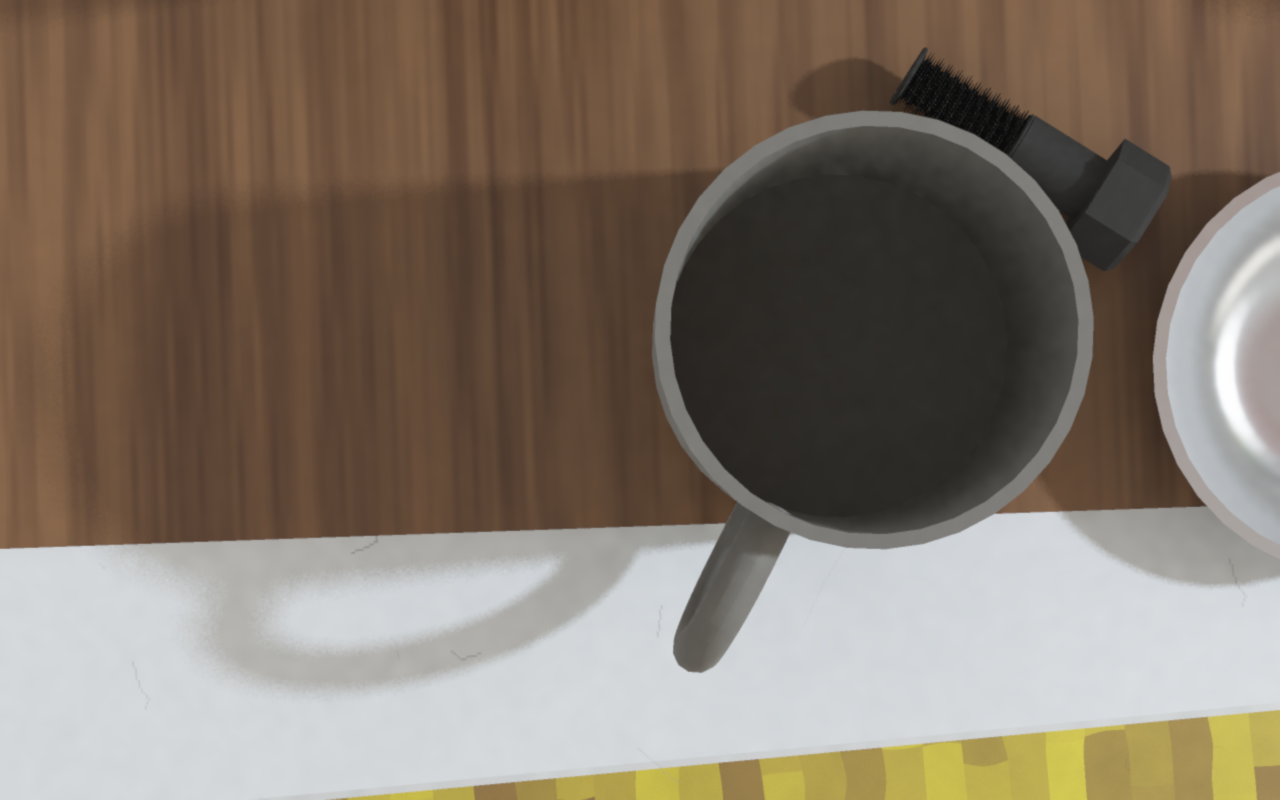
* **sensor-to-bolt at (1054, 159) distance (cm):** 59
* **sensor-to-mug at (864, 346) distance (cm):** 61
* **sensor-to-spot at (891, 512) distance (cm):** 59
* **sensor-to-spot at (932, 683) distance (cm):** 61
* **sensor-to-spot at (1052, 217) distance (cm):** 51
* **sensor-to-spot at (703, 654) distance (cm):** 53
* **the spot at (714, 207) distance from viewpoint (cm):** 53
